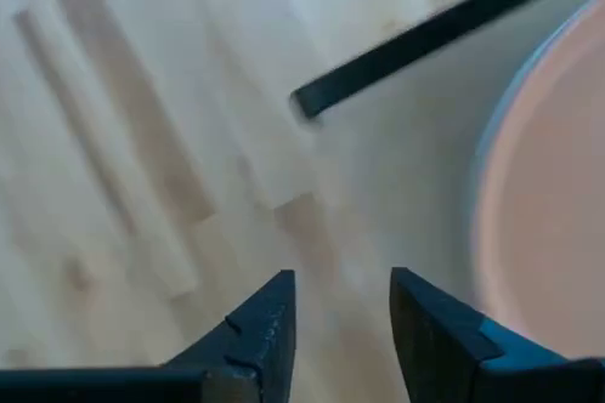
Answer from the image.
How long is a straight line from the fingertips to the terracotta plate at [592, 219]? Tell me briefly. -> The distance from the fingertips to the terracotta plate at [592, 219] is 11.7 centimeters.
